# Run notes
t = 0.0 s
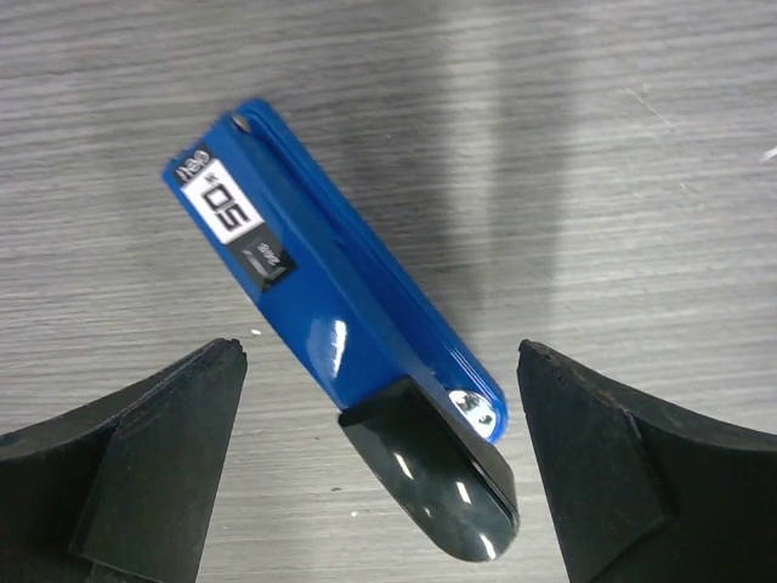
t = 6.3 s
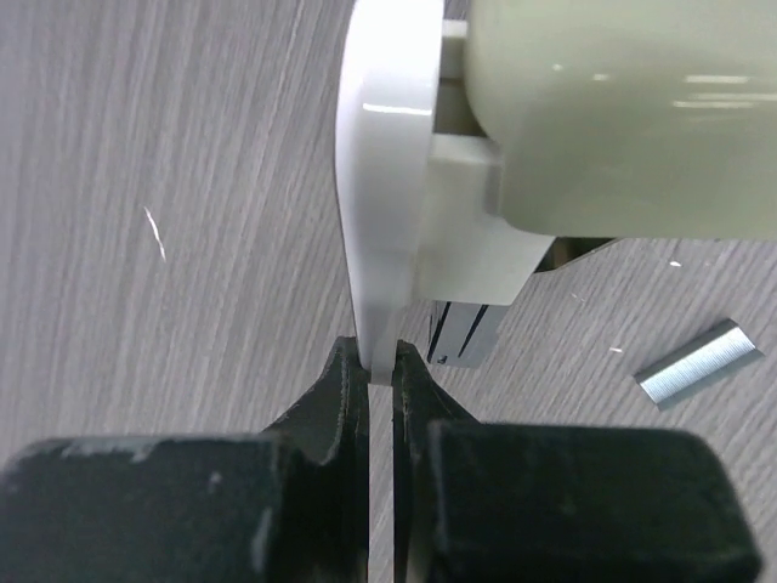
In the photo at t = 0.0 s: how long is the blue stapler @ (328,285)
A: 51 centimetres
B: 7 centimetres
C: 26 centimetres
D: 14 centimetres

D

